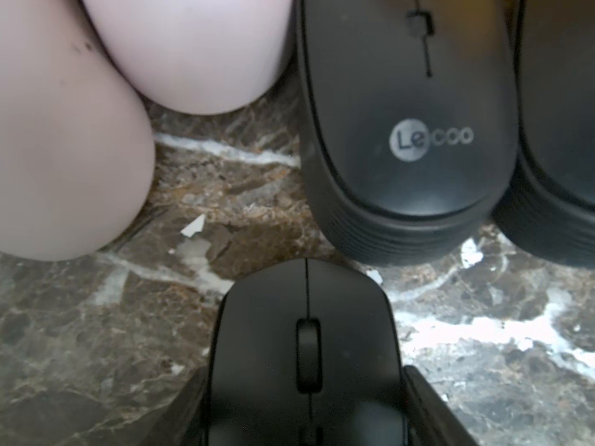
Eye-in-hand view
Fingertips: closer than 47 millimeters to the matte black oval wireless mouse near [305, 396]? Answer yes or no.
yes
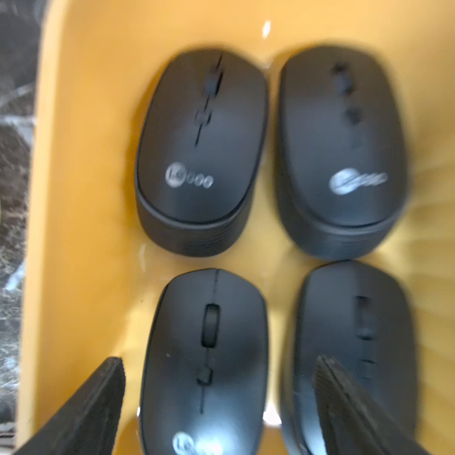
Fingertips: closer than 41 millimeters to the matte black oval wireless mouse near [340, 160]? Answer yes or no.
no
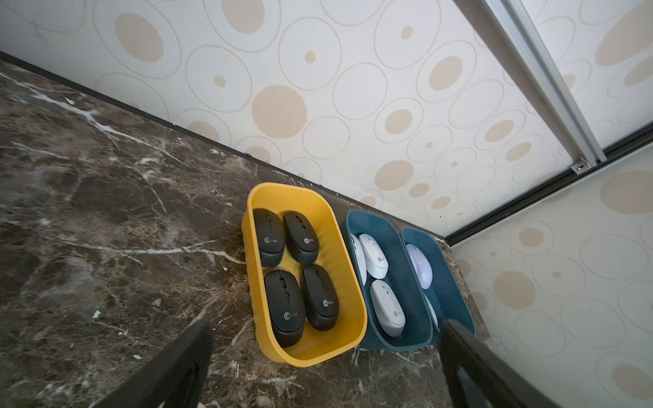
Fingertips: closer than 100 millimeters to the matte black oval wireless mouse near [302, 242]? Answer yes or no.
no
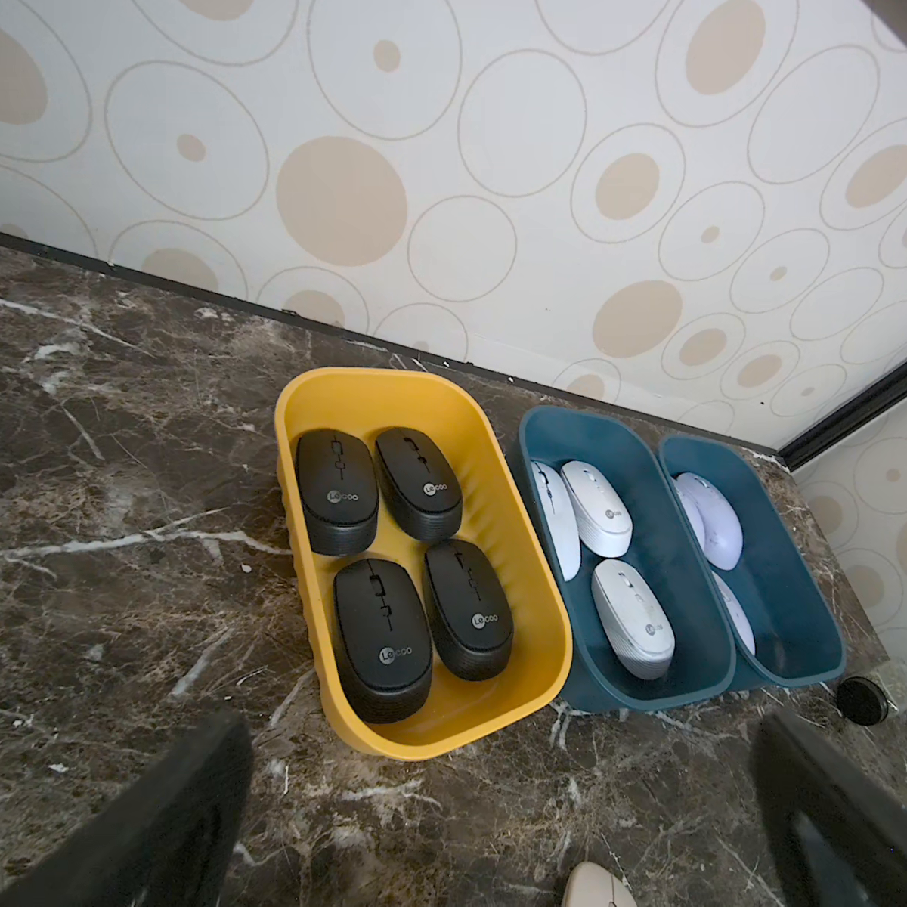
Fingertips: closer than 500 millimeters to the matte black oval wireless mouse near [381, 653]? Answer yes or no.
yes
